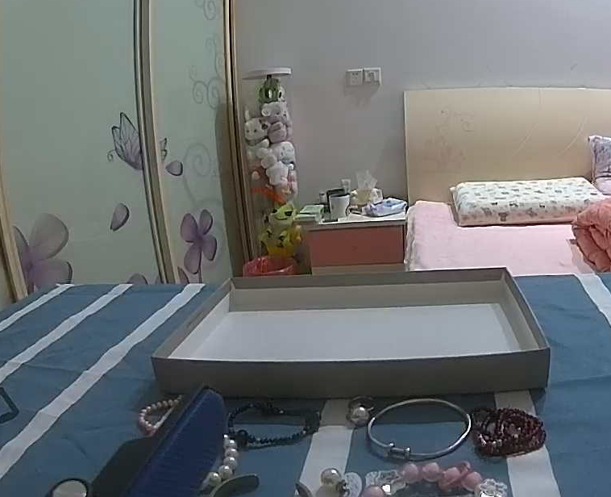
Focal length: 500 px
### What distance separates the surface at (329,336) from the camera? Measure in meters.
0.48

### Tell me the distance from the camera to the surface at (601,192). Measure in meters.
1.88

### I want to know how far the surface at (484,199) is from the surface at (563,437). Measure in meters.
1.82

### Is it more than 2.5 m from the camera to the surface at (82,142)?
No.

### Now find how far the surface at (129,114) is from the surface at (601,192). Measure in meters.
1.95

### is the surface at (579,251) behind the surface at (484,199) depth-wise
No.

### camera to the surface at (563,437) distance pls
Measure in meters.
0.28

